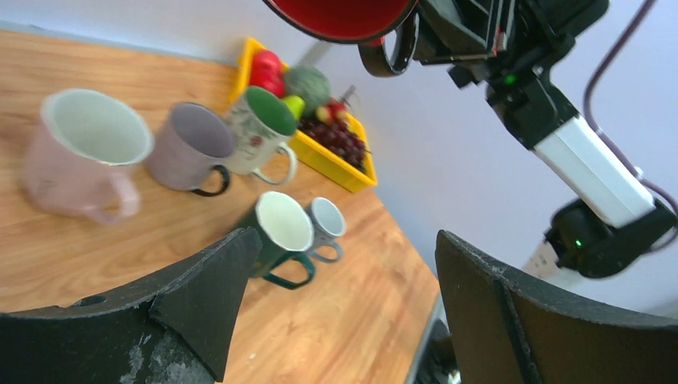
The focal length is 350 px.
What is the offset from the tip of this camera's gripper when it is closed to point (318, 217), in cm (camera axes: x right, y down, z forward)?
(-3.8, 1.5, 36.8)

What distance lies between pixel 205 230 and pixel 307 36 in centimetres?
65.3

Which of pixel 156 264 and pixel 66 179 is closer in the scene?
pixel 66 179

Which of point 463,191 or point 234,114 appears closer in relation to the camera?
point 234,114

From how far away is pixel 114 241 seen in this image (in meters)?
0.367

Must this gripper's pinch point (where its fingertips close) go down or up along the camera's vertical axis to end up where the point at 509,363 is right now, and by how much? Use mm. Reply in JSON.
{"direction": "down", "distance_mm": 23}

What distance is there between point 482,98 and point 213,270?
0.862m

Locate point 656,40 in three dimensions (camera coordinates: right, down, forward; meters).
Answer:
(0.592, -0.295, 0.652)

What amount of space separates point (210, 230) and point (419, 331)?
0.468m

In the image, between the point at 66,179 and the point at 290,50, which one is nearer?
the point at 66,179

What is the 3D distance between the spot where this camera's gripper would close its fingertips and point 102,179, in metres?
0.262

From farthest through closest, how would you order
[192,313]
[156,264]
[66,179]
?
[156,264] → [66,179] → [192,313]

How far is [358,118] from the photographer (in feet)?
3.208

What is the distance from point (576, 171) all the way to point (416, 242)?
0.642 metres

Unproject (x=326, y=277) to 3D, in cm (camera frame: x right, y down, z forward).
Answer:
(-3.2, 14.0, 59.1)

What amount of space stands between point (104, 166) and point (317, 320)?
351 mm

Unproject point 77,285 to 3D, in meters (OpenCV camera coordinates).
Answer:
(-0.251, 0.084, 0.320)

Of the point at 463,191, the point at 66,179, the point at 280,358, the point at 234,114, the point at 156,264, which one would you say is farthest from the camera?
the point at 463,191

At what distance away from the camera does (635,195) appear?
379mm

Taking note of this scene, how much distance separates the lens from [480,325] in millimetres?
99

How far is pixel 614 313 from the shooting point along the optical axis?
6.6cm

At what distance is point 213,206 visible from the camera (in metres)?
0.494

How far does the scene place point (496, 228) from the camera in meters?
0.890

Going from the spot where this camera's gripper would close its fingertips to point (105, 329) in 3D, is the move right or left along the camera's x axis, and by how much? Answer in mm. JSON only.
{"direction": "left", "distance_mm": 39}

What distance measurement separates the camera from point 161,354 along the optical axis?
77 millimetres

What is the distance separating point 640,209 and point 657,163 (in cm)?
44.2

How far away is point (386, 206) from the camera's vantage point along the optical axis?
999mm
